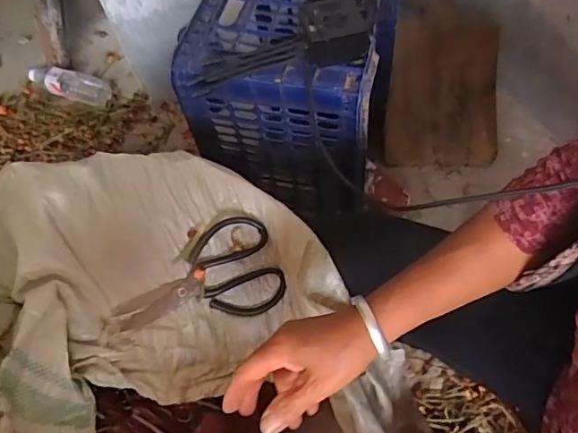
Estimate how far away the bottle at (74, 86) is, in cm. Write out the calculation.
Edge pixels: (27, 75), (112, 95)
Physical span ≈ 22.7 cm
Apparent span = √((112 − 27)² + (95 − 75)²) = 87 px
Focal length ≈ 510 px
Depth = focal length × physical span / apparent span = 510 × 22.7 / 87 = 133.1 cm
